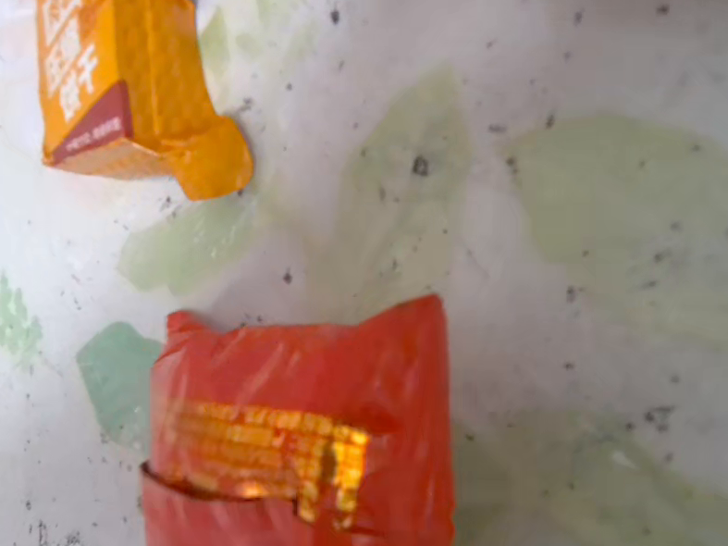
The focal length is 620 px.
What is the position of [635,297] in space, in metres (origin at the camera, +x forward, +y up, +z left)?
(0.096, -0.004, -0.041)

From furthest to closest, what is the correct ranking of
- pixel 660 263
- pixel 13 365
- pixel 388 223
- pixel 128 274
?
pixel 13 365, pixel 128 274, pixel 388 223, pixel 660 263

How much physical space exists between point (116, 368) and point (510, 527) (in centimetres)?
10.8

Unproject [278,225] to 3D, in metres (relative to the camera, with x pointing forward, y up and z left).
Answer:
(0.132, 0.009, 0.018)

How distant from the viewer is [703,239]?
0.09 metres

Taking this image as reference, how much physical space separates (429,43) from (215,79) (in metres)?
0.05

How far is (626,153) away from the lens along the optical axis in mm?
97

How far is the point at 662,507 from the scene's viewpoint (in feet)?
0.30

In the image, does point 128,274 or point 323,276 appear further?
point 128,274

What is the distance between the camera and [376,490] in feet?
0.26

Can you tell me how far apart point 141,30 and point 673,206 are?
0.10m

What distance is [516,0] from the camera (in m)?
0.11

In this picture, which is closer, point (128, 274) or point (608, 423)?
point (608, 423)

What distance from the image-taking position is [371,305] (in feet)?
0.39

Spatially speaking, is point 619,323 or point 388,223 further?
point 388,223

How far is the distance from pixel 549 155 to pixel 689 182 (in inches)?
0.81

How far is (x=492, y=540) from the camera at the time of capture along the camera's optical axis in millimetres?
106

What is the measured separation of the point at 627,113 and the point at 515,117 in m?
0.02

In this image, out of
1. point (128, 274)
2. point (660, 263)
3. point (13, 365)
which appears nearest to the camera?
point (660, 263)

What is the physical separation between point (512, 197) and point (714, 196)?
0.03 metres

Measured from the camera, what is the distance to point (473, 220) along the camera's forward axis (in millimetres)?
110

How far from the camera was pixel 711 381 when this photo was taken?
3.54 inches

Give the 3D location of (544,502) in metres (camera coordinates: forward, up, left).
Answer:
(0.101, -0.036, -0.030)
